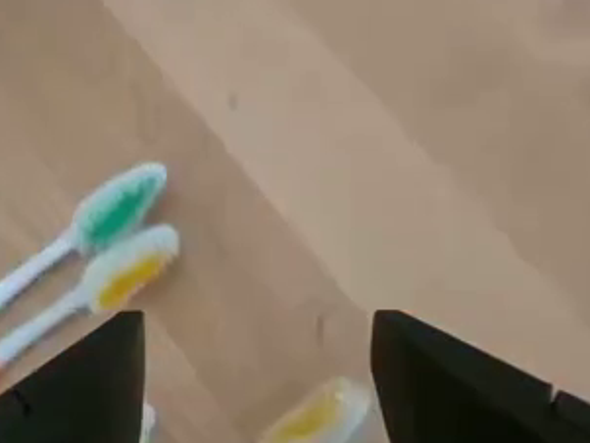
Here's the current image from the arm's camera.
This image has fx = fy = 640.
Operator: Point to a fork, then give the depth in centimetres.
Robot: not found
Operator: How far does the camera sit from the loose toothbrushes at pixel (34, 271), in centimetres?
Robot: approximately 17.7cm
